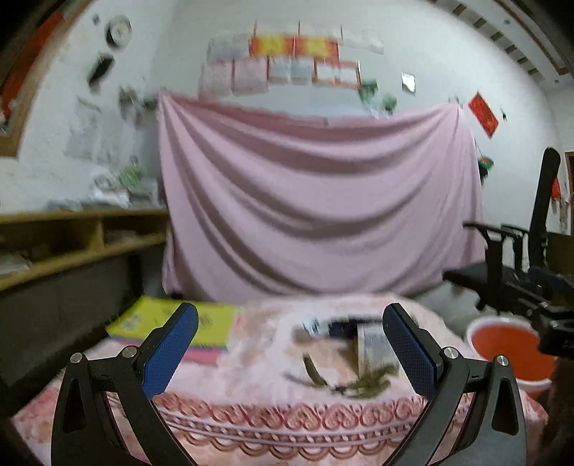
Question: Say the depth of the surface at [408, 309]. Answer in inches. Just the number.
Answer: 13.7

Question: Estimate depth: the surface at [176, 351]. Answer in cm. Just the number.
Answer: 8.2

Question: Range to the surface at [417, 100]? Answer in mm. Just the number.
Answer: 1004

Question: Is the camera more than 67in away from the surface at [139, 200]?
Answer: no

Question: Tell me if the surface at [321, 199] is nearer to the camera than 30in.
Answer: no

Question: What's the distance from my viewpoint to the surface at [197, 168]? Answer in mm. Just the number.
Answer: 933

